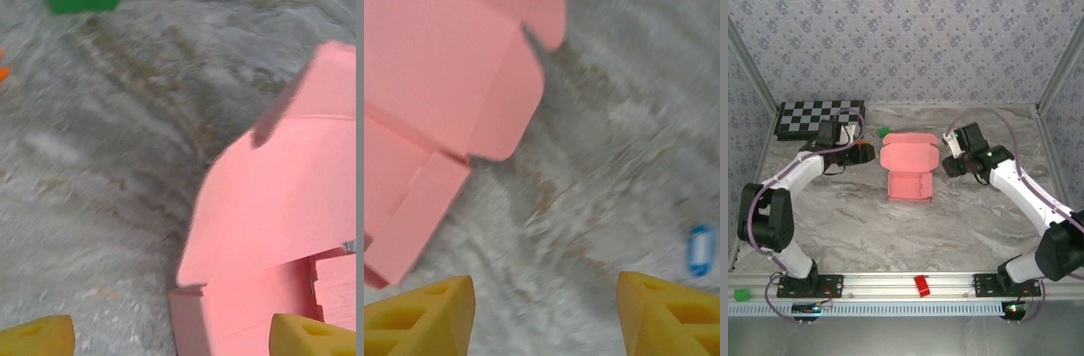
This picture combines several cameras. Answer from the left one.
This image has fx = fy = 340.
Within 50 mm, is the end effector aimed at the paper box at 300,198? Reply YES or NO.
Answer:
NO
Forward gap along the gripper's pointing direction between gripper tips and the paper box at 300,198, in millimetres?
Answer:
112 mm
